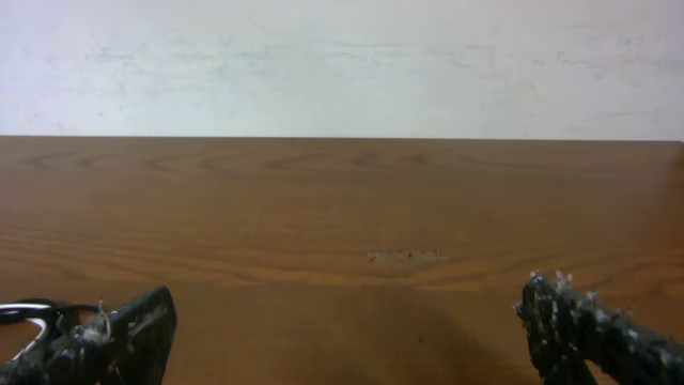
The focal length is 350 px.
Input: How much do the fingers need to go left or right to get in line with the wood grain?
Output: left: 111 millimetres
Input: How far is it, along the gripper's heading, from the fingertips to the wood grain?
Output: 284 millimetres
